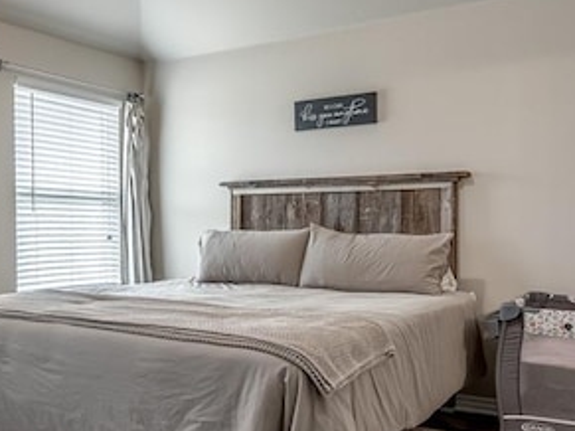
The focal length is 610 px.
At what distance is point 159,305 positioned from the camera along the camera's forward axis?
8.18ft

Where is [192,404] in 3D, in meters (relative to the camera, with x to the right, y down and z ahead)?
(-0.29, 0.58, 1.84)

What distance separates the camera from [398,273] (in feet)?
10.7

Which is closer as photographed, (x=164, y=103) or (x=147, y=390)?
(x=147, y=390)

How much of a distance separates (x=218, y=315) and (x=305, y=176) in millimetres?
2006

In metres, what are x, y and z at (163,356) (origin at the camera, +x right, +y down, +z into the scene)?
(-0.40, 0.46, 1.93)

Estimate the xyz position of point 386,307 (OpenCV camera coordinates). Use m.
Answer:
(0.43, 0.41, 2.65)

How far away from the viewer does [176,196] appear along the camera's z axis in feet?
15.7

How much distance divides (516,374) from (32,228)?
3138 mm

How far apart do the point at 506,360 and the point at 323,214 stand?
164 cm

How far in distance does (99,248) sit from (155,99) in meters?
1.25

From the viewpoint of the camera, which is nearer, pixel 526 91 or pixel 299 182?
pixel 526 91

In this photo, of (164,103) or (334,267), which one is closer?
(334,267)

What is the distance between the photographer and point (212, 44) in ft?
14.9

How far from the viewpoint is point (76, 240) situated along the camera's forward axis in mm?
4426

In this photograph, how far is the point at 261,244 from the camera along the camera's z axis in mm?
3782

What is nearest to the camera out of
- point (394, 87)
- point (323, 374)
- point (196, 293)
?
point (323, 374)

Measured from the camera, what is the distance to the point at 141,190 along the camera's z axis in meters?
4.72

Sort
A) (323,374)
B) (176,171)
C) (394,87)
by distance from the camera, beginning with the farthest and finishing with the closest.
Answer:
1. (176,171)
2. (394,87)
3. (323,374)

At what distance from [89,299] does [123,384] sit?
841 mm

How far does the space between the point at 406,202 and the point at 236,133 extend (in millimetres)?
1421

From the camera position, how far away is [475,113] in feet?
11.8

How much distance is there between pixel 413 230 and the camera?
3692mm
